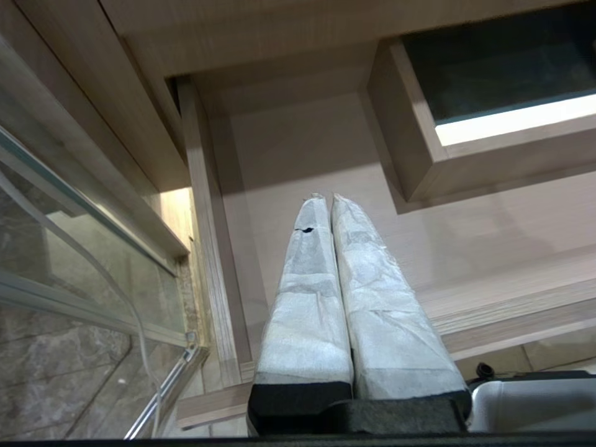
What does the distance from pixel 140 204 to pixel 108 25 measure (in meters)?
0.242

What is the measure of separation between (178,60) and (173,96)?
59mm

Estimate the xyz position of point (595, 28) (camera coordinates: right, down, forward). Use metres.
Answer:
(0.484, -0.317, 0.658)

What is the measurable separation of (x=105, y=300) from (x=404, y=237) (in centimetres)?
37.1

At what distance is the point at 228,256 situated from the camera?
1.572 ft

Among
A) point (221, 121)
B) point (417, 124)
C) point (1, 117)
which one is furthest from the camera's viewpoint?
point (221, 121)

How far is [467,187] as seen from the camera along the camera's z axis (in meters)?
0.557

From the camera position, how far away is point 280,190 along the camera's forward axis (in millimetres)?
558

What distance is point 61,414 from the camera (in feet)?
2.149

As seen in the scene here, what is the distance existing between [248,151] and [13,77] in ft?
1.028

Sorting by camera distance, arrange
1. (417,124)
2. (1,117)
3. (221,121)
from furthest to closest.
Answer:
(221,121) > (417,124) > (1,117)

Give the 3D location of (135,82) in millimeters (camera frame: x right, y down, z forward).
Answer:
(-163, -141, 401)

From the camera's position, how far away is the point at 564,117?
643 millimetres

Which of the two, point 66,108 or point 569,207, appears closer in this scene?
point 66,108

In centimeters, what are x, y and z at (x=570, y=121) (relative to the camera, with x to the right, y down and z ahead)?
(31.5, -11.8, 46.7)

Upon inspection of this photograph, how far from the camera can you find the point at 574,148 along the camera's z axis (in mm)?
508

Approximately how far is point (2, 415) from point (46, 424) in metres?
0.079

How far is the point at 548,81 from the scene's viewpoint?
66.8 centimetres

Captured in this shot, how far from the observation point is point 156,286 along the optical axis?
1.970 ft

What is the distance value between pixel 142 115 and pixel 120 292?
0.661 feet

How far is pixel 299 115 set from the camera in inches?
23.71

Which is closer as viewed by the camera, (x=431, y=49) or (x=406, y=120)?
(x=406, y=120)

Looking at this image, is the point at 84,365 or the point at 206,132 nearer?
the point at 206,132
